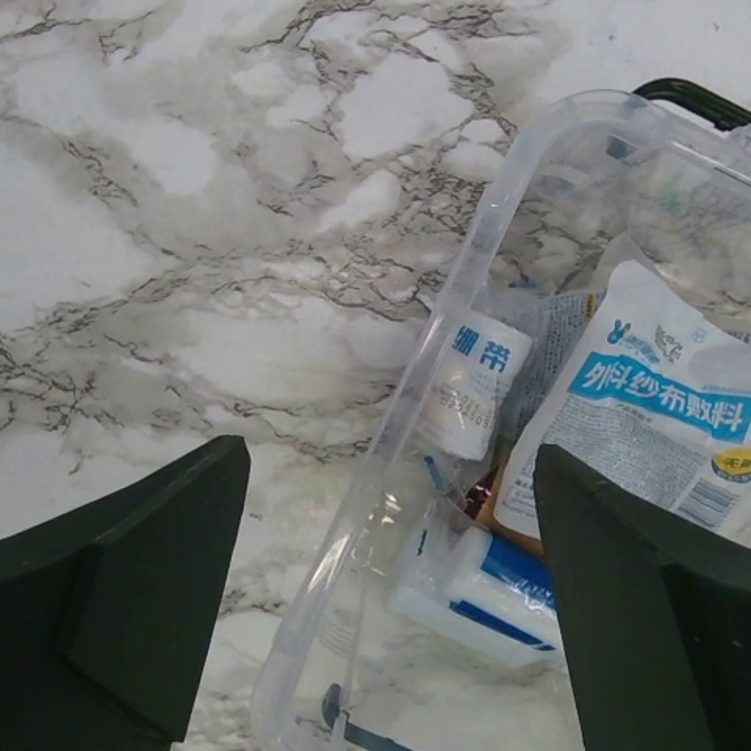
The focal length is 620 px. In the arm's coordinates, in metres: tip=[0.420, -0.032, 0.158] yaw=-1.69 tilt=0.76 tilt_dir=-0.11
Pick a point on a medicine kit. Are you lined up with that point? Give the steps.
Medicine kit: at (418, 642)
Where the gripper would land, going straight down: (402, 387)
Gap right in the picture ≈ 0.007 m
Gap up in the picture ≈ -0.131 m
Picture right, in the arm's axes = (cos(yaw), sin(yaw)) = (cos(-1.69), sin(-1.69)) = (-0.119, -0.993)
Picture up, in the arm's axes = (-sin(yaw), cos(yaw)) = (0.993, -0.119)
Move = gap right × picture right + gap up × picture up = 0.007 × (-0.119, -0.993) + (-0.131) × (0.993, -0.119) = (-0.131, 0.009) m
New position = tip + move = (0.420, -0.032) + (-0.131, 0.009) = (0.289, -0.023) m
Distance to move = √((-0.131)² + 0.009²) = 0.131 m
Lined up (within 0.02 m)? 0.131 ≥ 0.02, so no
